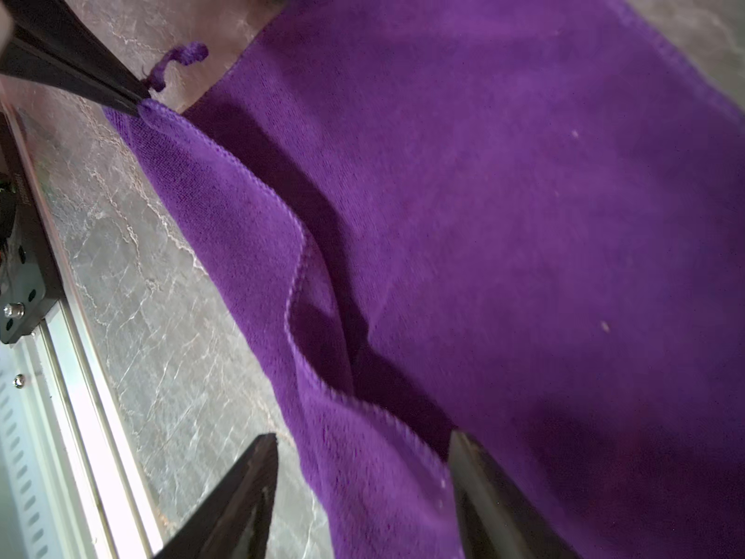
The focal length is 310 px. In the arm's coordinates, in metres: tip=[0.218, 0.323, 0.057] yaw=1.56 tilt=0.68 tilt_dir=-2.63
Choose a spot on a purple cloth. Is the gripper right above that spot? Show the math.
Purple cloth: pixel (497, 229)
Going straight down, the gripper lands at: (400, 412)
Gap right in the picture ≈ 0.041 m
Gap up in the picture ≈ 0.071 m
Picture right, in the arm's axes = (cos(yaw), sin(yaw)) = (cos(1.56), sin(1.56)) = (0.011, 1.000)
Picture up, in the arm's axes = (-sin(yaw), cos(yaw)) = (-1.000, 0.011)
Move = gap right × picture right + gap up × picture up = 0.041 × (0.011, 1.000) + 0.071 × (-1.000, 0.011) = (-0.071, 0.042) m
Target = tip + move = (0.218, 0.323) + (-0.071, 0.042) = (0.147, 0.365) m
Length of the move = √((-0.071)² + 0.042²) = 0.082 m
Lined up (within 0.02 m)? 0.082 ≥ 0.02, so no
